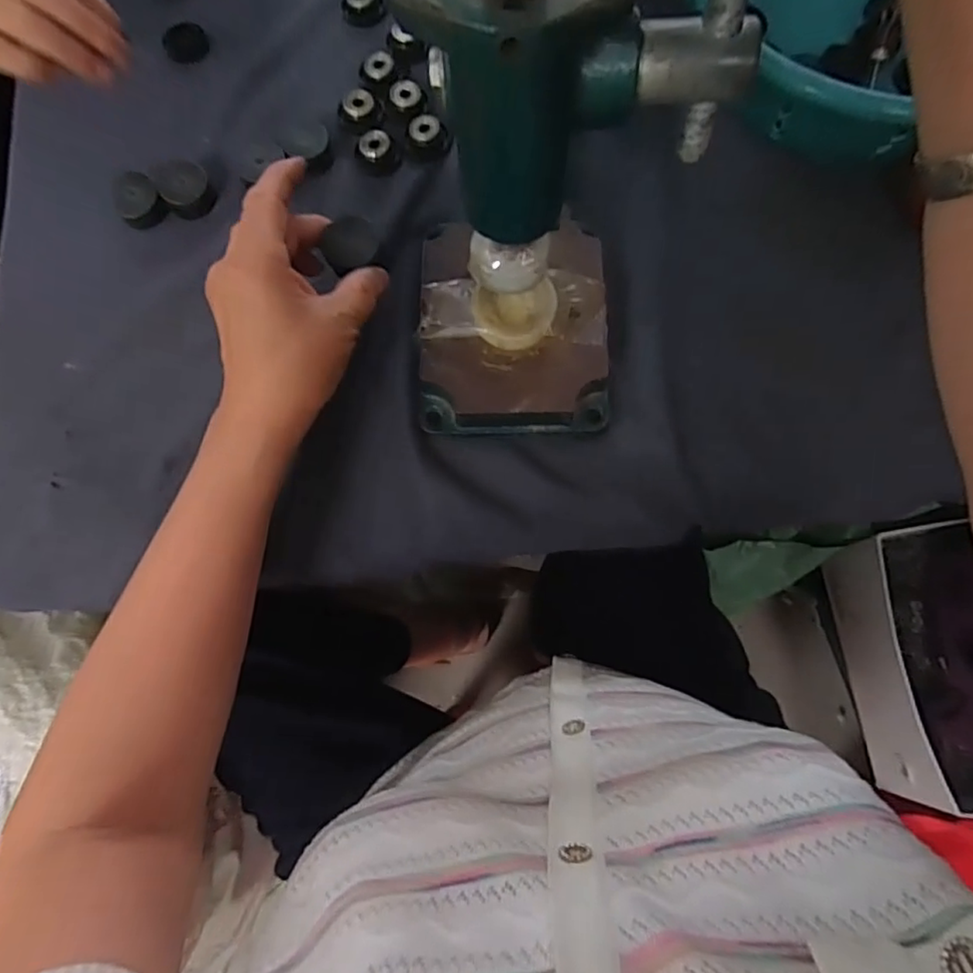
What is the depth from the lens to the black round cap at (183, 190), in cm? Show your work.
Edge pixels: (157, 190), (216, 190)
Actual span across the line of sight ≈ 4.0 cm
Apparent span = 216 - 157 = 59 px
Focal length ≈ 610 px
Depth = focal length × actual span / apparent span = 610 × 4.0 / 59 = 41.4 cm
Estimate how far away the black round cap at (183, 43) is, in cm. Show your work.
Edge pixels: (162, 43), (210, 43)
Actual span across the line of sight ≈ 3.6 cm
Apparent span = 210 - 162 = 48 px
Depth = focal length × actual span / apparent span = 610 × 3.6 / 48 = 45.8 cm
